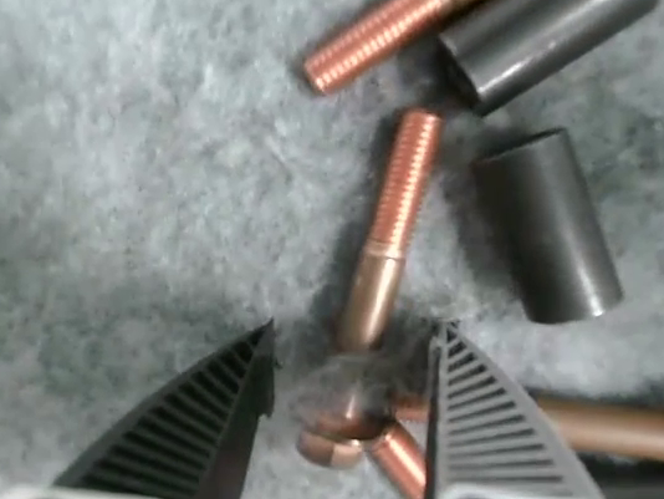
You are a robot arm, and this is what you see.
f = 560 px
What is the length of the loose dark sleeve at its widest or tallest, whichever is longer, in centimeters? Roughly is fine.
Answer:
Somewhere around 4 centimeters.
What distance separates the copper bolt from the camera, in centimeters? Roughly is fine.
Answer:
I'd estimate 11 centimeters.
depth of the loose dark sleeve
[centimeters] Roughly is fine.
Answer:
Roughly 10 centimeters.
